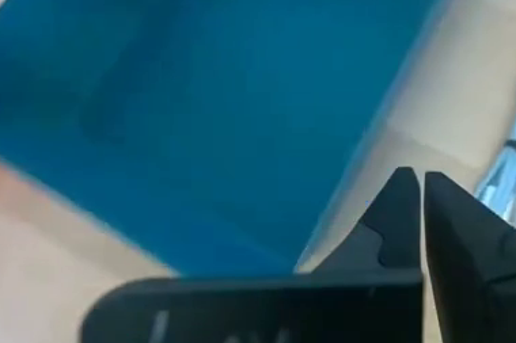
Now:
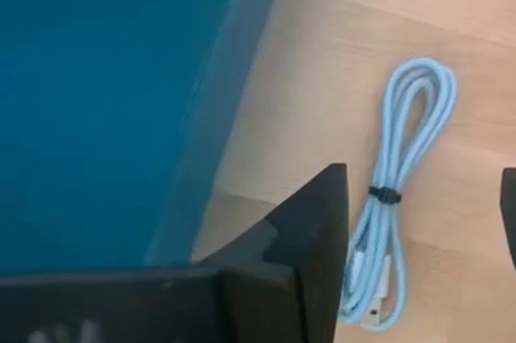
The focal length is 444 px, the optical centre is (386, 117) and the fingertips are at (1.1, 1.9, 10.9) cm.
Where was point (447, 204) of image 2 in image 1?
out of view
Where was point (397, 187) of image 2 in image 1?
out of view
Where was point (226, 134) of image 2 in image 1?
[401, 86]
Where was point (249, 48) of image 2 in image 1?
[433, 26]
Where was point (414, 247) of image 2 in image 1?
out of view
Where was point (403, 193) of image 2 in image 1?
out of view
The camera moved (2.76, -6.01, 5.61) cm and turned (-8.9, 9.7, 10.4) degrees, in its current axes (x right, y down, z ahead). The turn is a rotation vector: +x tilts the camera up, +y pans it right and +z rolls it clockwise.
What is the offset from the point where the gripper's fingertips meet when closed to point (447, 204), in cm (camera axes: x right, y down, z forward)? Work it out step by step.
Same point in image 1: out of view, so can't triangulate
Depth: about 18.8 cm
Right of the camera = (x - centre x) * depth / focal length = (447 - 386) * 18.8 / 444 = 2.6 cm
Down from the camera = (y - centre y) * depth / focal length = (204 - 117) * 18.8 / 444 = 3.7 cm
Offset = (right, down, depth) - fingertips = (2.6, 3.7, 18.8) - (1.1, 1.9, 10.9) = (1.5, 1.8, 7.9) cm
If I closed now, would that point be between the fingertips? no
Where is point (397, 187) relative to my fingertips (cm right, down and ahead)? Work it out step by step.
Same point in image 1: out of view, so can't triangulate
Depth: about 18.0 cm
Right of the camera = (x - centre x) * depth / focal length = (397 - 386) * 18.0 / 444 = 0.4 cm
Down from the camera = (y - centre y) * depth / focal length = (187 - 117) * 18.0 / 444 = 2.8 cm
Offset = (right, down, depth) - fingertips = (0.4, 2.8, 18.0) - (1.1, 1.9, 10.9) = (-0.7, 0.9, 7.1) cm
If I closed now, would that point be between the fingertips? no
